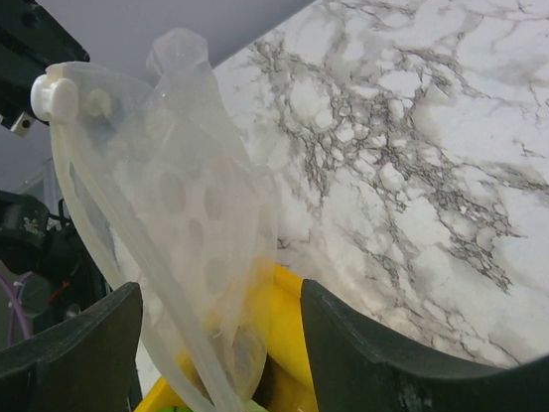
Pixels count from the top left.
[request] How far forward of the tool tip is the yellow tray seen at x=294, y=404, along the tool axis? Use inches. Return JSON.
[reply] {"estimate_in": 1.3}
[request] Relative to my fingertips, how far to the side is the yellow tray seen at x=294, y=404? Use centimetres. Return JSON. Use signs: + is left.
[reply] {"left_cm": -6.1}
